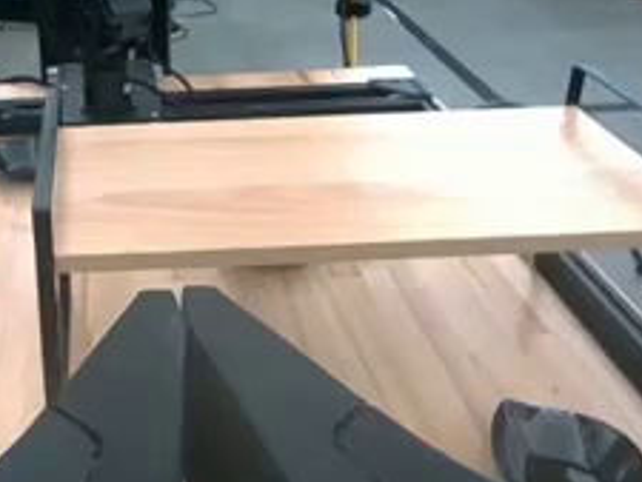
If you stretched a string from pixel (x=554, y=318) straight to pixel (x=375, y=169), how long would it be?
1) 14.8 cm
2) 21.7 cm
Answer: 2
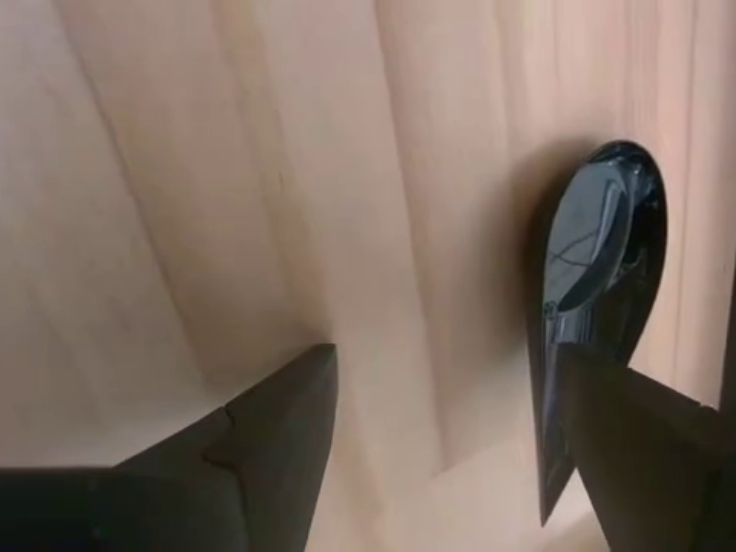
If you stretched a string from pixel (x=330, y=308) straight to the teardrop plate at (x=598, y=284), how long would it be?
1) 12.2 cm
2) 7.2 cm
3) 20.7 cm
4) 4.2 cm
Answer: 2
